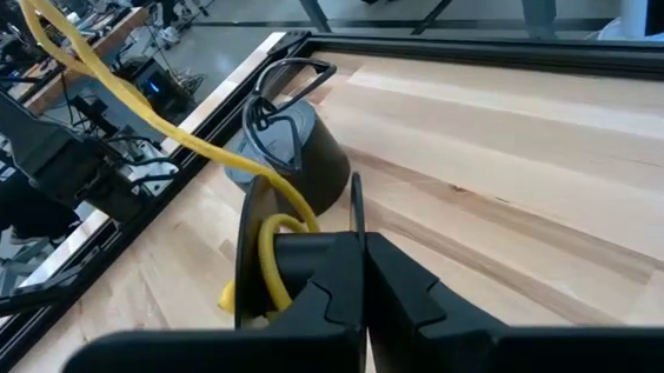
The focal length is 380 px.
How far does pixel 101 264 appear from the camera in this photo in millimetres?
506

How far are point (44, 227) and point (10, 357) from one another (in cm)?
180.2

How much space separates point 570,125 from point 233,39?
3402mm

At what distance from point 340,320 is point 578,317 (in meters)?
0.223

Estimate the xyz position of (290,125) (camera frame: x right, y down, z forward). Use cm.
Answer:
(-3.9, -5.7, 35.6)

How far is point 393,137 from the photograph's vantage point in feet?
1.295

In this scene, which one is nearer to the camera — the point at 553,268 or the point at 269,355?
the point at 269,355

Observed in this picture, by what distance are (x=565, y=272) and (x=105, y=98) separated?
6.934 ft

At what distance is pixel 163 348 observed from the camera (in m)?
0.033

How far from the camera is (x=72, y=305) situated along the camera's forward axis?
1.626ft

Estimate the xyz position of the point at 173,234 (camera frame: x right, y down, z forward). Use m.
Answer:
(-0.203, 0.062, 0.484)

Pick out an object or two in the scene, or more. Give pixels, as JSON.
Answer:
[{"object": "black cord", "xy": [284, 95]}, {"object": "free length", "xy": [157, 120]}]

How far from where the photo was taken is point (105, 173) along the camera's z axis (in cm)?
47.2

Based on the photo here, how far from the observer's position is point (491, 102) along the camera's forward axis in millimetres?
358

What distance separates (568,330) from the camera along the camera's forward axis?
0.036 metres

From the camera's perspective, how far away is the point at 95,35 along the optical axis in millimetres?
1683

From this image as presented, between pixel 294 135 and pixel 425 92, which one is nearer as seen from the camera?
pixel 294 135

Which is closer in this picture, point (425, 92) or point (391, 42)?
point (425, 92)
